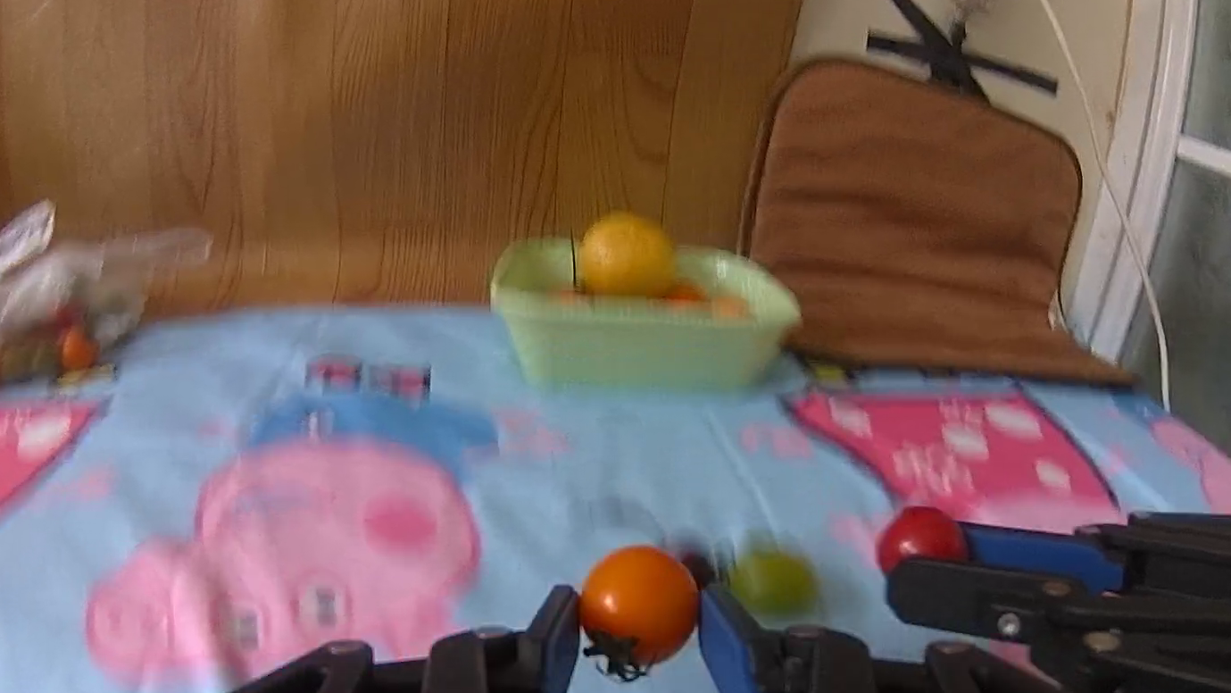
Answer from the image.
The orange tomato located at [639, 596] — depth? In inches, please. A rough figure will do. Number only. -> 6
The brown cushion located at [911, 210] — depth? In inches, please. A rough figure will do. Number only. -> 22
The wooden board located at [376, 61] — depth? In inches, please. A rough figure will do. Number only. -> 16
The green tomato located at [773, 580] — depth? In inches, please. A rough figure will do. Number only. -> 9
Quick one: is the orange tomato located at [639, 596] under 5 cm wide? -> yes
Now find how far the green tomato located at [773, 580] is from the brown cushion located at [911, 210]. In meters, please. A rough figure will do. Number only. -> 0.47
